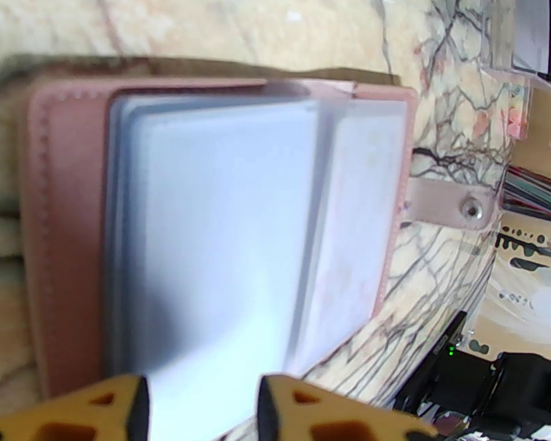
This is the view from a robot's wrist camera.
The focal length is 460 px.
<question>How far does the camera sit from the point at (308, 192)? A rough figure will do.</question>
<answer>around 12 centimeters</answer>
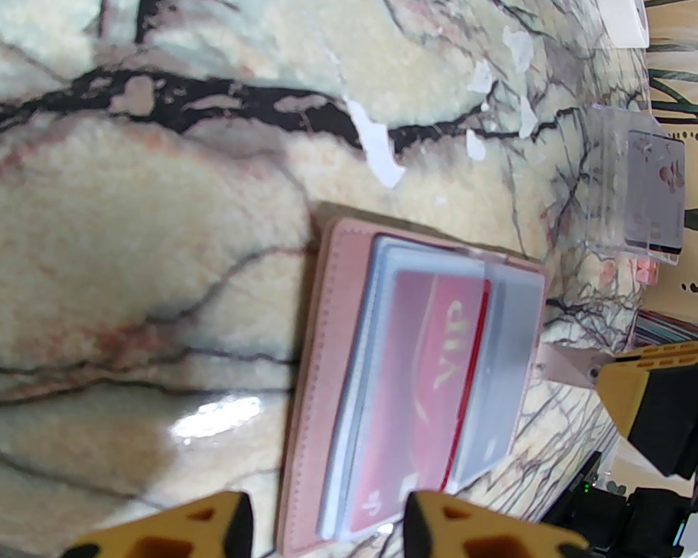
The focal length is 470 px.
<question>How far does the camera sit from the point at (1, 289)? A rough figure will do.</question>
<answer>around 7 centimeters</answer>
